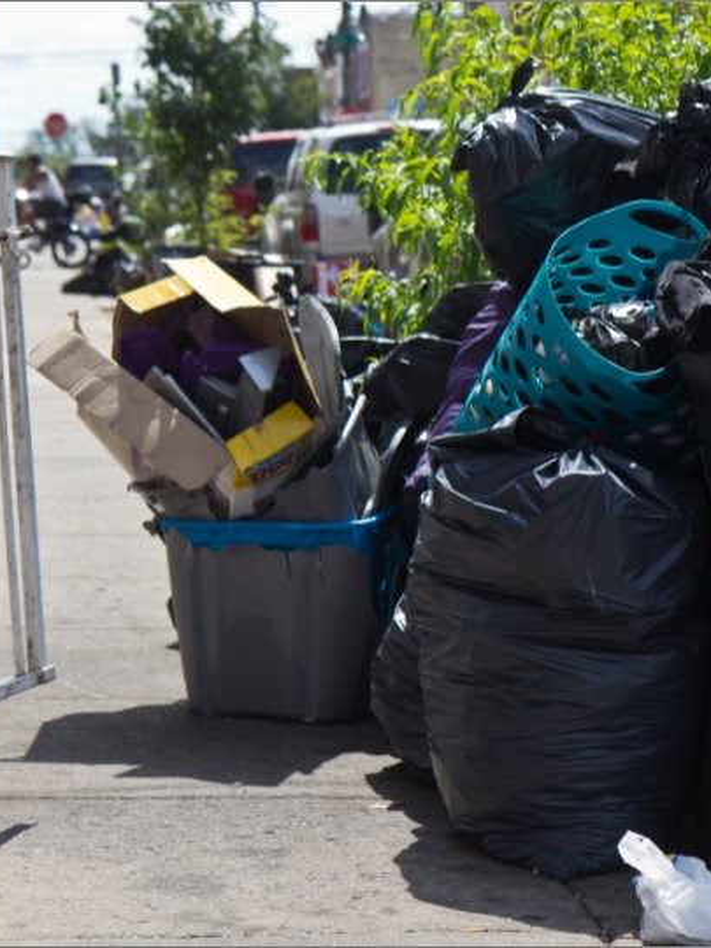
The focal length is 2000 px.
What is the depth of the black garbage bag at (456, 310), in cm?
539.8
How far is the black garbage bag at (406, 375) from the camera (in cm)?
535.2
